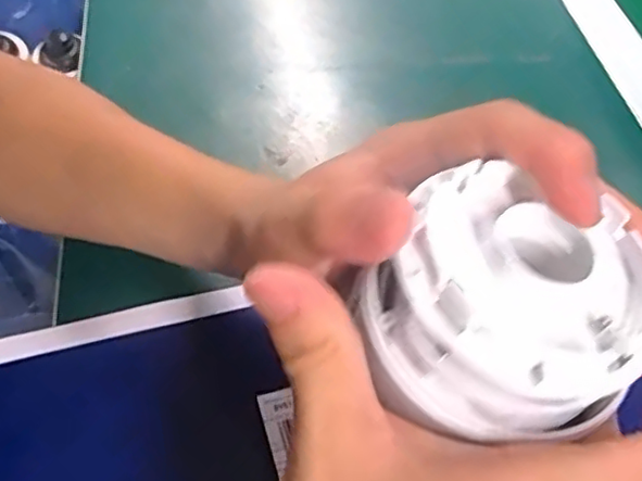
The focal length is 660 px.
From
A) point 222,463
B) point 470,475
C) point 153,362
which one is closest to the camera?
point 470,475

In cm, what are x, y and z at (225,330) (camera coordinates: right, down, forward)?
(-4.4, 4.2, 30.6)

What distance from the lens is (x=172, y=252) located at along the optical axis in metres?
0.276

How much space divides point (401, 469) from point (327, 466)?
0.017 meters

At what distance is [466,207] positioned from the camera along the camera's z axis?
17.7 centimetres

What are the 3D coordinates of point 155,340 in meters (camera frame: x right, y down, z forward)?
(-0.076, 0.046, 0.305)

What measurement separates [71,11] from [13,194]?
0.622m

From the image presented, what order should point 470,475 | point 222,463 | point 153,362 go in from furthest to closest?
point 153,362 > point 222,463 > point 470,475

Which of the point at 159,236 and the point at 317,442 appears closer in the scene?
the point at 317,442

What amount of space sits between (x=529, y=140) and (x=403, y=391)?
71 millimetres

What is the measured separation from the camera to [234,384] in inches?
11.47

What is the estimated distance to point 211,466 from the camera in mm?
272

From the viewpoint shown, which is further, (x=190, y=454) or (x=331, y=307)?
(x=190, y=454)

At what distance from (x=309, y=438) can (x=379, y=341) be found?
0.098ft

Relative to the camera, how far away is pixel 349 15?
0.790 m

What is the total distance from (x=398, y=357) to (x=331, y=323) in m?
0.020

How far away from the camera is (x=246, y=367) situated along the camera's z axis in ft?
0.968

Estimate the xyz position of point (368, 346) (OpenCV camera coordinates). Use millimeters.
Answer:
(12, 27, 167)

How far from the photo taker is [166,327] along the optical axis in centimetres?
30.8

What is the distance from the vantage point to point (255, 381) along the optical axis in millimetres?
291

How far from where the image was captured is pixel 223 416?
284mm

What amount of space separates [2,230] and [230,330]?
1.140 feet

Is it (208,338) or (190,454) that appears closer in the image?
(190,454)
